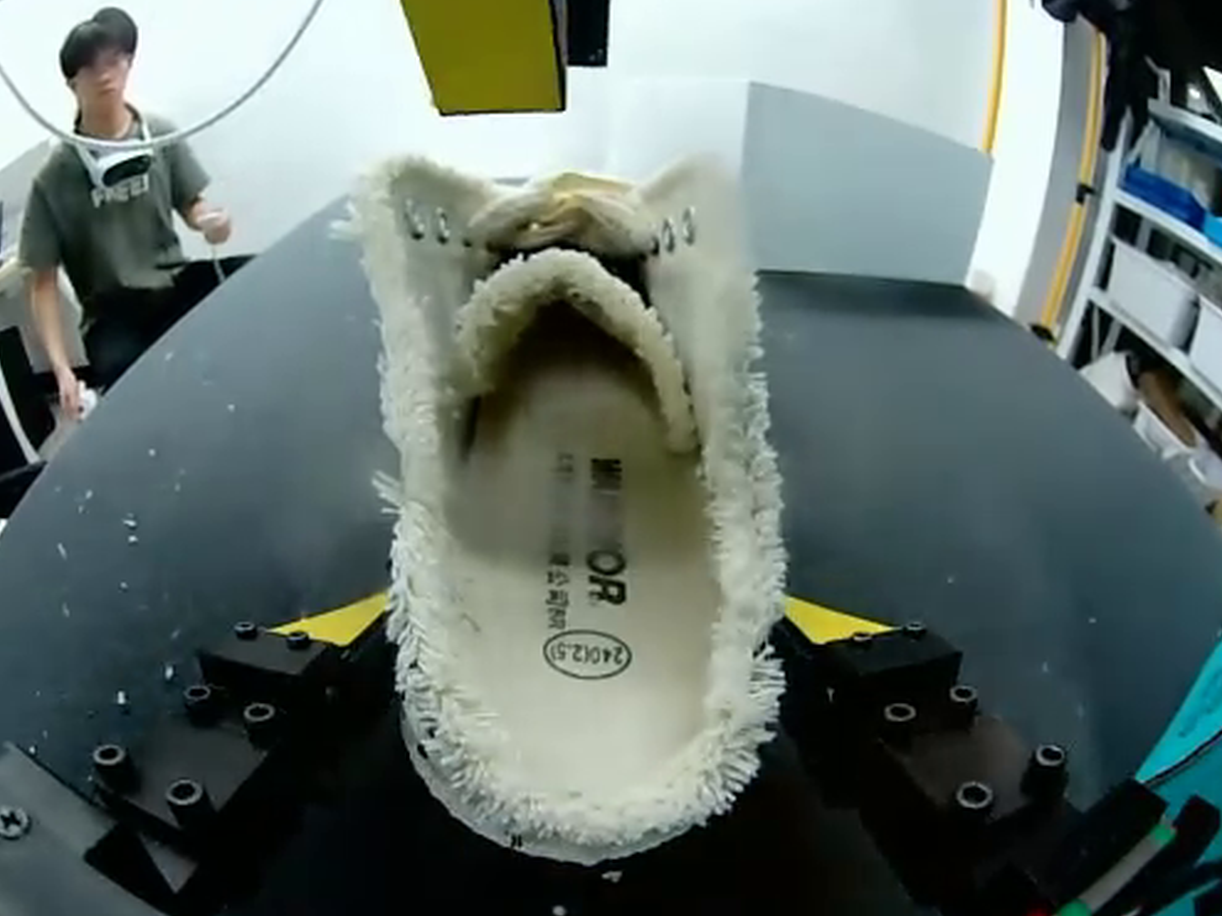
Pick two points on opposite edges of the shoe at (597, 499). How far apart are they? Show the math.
True span ≈ 7.2 cm
Edges: (392, 519), (781, 483)
Span in the image = √((781 - 392)² + (519 - 483)²) = 391 px
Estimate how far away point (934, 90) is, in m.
1.336
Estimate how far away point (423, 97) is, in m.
1.240
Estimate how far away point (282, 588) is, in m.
0.127
